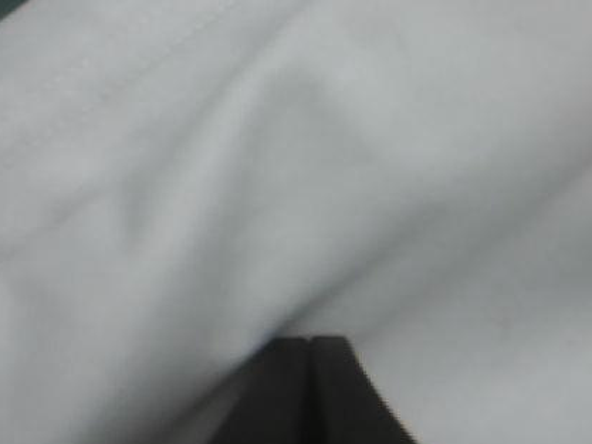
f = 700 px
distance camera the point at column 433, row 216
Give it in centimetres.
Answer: 13.5 centimetres.
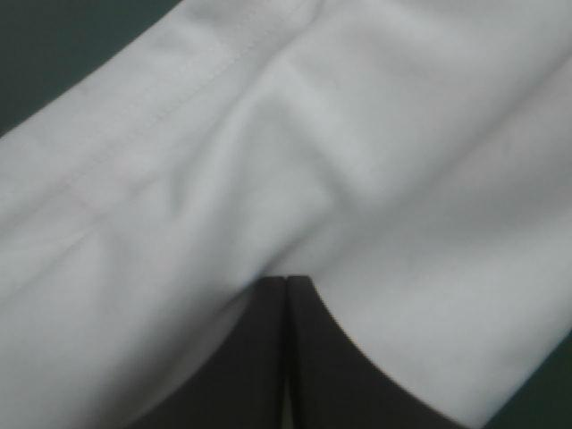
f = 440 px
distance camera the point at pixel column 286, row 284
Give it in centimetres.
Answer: 11.1 centimetres.
